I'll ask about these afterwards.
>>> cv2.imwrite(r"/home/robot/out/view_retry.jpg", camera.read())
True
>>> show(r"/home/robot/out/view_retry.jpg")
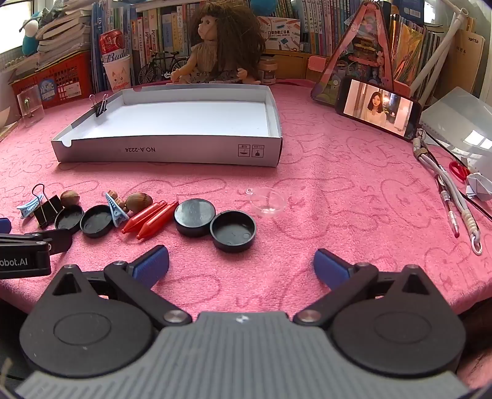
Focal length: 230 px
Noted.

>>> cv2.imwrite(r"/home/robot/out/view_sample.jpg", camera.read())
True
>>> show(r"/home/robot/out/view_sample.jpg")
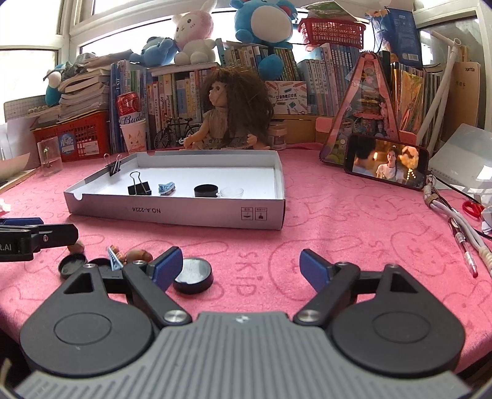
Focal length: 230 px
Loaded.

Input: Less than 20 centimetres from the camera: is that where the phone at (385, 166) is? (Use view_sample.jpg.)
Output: nope
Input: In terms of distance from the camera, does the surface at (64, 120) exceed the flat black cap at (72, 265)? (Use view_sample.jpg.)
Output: yep
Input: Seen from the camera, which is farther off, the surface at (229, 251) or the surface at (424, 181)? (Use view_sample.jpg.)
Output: the surface at (424, 181)
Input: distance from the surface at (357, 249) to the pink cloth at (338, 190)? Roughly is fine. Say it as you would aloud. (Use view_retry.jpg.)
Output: seven centimetres
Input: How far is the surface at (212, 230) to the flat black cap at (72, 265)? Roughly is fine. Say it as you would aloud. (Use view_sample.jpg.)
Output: fifteen centimetres
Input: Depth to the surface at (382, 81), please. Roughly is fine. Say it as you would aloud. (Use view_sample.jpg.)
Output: thirty-four centimetres
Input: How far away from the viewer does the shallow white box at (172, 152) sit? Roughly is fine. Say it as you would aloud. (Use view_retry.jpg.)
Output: twenty-three centimetres
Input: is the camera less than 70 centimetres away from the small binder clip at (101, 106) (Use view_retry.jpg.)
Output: yep
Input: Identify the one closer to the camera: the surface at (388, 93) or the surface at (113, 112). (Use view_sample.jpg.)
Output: the surface at (388, 93)
